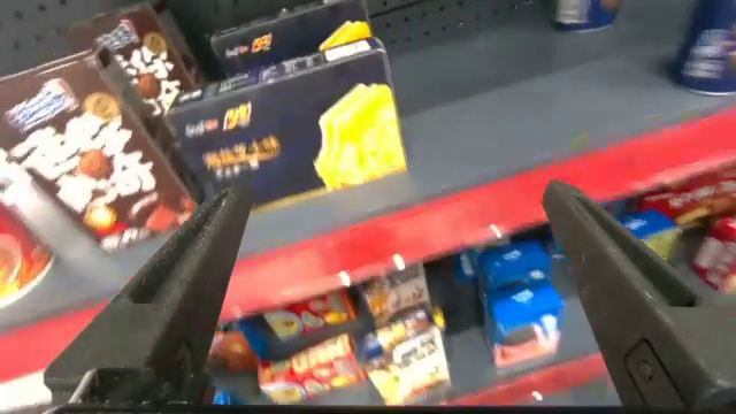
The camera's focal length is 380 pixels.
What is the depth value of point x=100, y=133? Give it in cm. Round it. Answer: ~27 centimetres.
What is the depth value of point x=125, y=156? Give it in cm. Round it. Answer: ~29 centimetres.
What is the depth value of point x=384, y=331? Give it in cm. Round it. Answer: ~51 centimetres.
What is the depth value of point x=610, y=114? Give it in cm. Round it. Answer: ~33 centimetres.
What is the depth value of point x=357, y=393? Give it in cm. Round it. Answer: ~60 centimetres.
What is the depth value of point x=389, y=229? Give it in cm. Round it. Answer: ~30 centimetres.
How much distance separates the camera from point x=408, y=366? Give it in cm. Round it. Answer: ~51 centimetres.
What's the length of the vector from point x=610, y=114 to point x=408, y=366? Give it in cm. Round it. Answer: ~39 centimetres.
